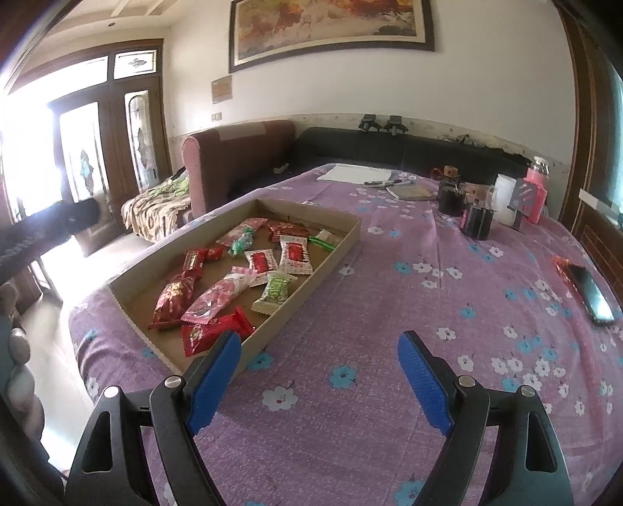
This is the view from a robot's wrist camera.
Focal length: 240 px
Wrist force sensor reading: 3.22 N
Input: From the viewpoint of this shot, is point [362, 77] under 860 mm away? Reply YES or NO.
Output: NO.
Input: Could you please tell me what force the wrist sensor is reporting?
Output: 3.22 N
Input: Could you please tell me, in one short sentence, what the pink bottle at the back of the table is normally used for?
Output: It is normally used for holding a drink.
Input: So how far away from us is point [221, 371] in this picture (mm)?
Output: 84
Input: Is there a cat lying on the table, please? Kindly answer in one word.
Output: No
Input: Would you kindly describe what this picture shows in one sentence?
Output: A gripper with blue pads reaches over a table with a purple flowered cloth, where a shallow box holds several small wrapped packets, in a room with a sofa and a wooden door.
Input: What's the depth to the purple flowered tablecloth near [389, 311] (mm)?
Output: 243
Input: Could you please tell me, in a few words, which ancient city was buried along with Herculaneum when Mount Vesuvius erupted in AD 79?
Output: Pompeii
